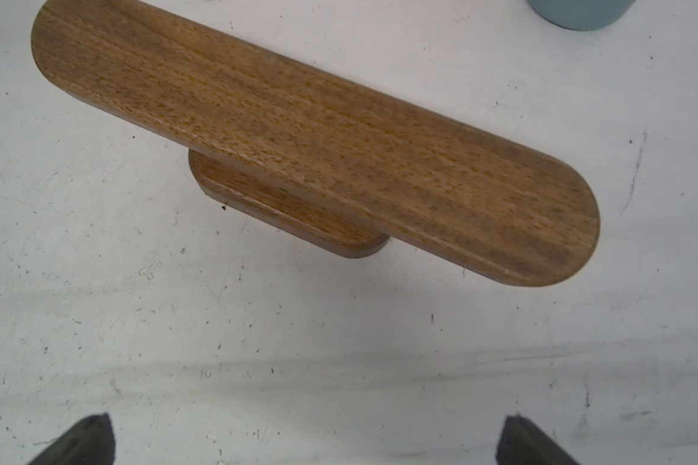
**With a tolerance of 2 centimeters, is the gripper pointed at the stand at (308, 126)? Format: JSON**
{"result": false}

